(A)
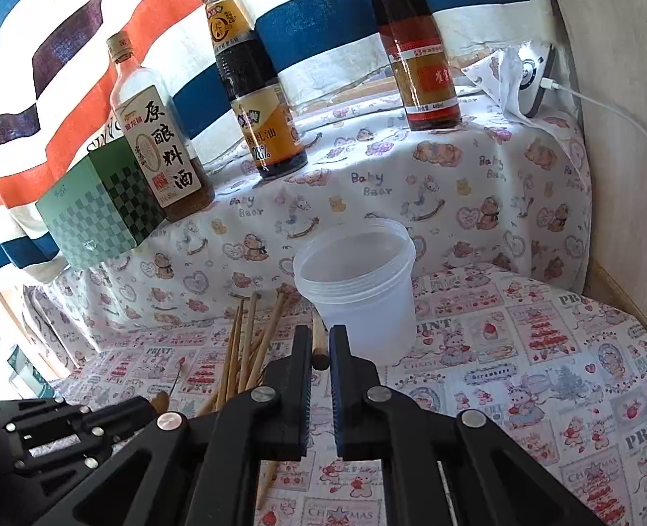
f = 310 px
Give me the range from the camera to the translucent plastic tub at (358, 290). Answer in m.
0.205

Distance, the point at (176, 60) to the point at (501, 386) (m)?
0.476

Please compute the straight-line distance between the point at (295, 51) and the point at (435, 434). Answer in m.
0.310

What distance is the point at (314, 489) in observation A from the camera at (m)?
0.175

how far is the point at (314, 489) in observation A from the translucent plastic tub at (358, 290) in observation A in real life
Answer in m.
0.150

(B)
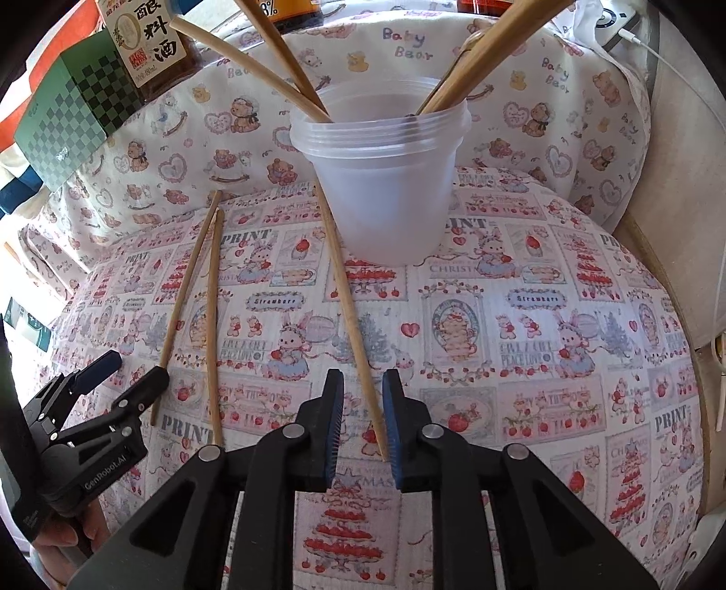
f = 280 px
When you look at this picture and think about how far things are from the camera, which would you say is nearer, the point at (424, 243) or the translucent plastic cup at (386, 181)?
translucent plastic cup at (386, 181)

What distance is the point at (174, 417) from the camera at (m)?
0.150

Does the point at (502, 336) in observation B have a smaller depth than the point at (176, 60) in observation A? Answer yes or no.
yes

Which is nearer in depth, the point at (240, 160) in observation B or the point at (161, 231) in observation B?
point at (240, 160) in observation B

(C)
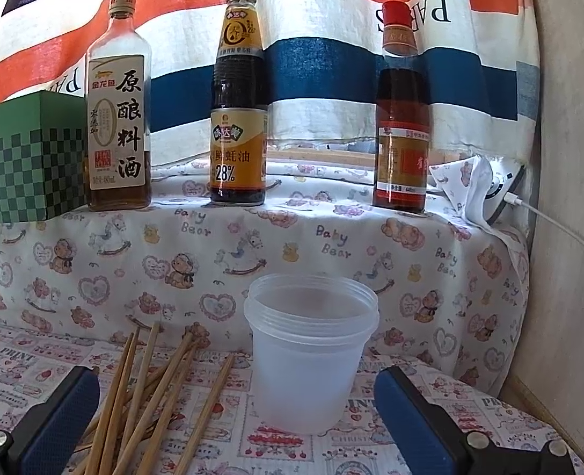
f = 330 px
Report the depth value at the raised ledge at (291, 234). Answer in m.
0.306

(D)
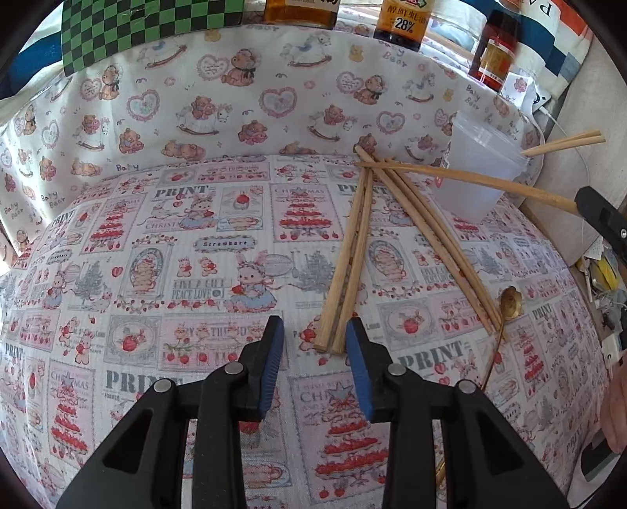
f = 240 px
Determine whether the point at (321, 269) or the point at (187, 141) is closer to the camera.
point at (321, 269)

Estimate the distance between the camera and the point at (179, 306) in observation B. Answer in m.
0.199

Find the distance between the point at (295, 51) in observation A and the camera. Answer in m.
0.243

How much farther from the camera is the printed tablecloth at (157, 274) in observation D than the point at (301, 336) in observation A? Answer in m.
0.025

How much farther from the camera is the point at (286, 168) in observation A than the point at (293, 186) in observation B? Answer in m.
0.073

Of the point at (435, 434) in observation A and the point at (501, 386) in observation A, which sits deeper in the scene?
point at (501, 386) in observation A

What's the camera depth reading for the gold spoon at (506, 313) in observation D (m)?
0.146

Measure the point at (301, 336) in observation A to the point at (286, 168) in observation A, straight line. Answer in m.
0.252

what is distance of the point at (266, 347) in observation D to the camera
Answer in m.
0.091

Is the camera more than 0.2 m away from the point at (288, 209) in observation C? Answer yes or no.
yes

